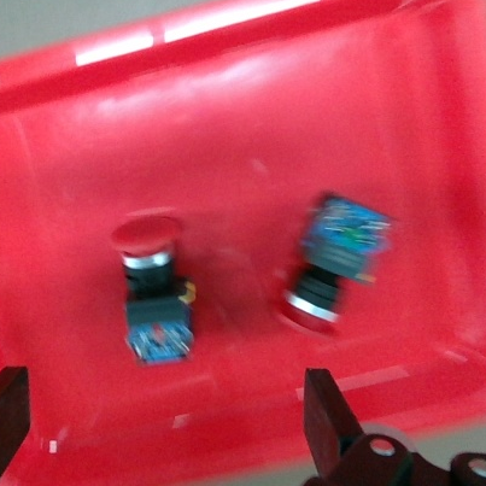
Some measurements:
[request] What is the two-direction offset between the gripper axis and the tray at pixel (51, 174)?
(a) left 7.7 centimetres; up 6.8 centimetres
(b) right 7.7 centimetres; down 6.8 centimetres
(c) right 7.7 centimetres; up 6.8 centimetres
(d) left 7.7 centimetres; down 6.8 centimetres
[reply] a
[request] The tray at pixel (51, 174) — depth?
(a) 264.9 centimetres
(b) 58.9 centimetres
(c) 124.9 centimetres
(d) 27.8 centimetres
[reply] d
